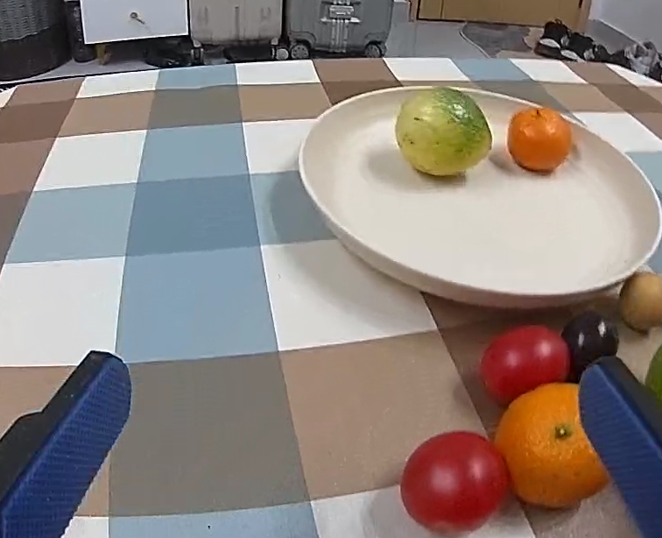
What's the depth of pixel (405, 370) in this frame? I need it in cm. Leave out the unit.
20.4

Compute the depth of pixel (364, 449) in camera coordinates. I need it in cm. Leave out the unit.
17.7

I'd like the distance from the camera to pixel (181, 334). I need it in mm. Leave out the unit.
210

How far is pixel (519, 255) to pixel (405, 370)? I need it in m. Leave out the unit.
0.093

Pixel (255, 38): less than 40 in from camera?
No.

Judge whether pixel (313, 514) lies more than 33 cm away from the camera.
No.

